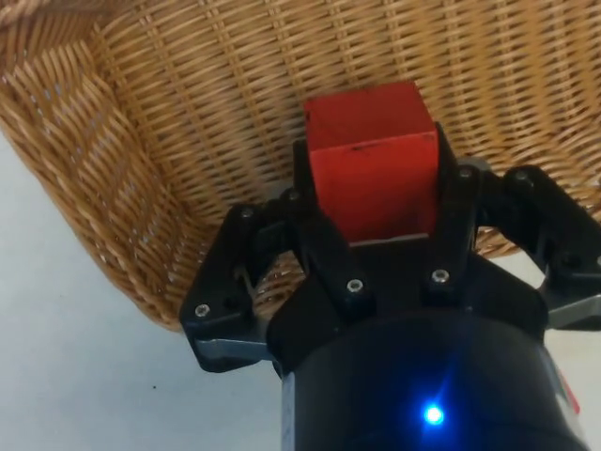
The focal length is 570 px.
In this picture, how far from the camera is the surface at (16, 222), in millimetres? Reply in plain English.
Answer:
The camera is separated from the surface at (16, 222) by 335 millimetres.
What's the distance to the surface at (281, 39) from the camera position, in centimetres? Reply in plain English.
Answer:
Relative to the camera, the surface at (281, 39) sits at a depth of 27.6 centimetres.
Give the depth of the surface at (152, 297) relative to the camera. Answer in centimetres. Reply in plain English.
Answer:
Measured from the camera, the surface at (152, 297) is 29.5 centimetres away.
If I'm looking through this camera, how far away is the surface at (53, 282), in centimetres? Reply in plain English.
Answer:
The camera sees the surface at (53, 282) at a depth of 36.1 centimetres.
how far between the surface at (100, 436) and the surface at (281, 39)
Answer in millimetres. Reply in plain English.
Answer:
From the surface at (100, 436) to the surface at (281, 39) it is 337 millimetres.
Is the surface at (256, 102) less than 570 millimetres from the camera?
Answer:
Yes.
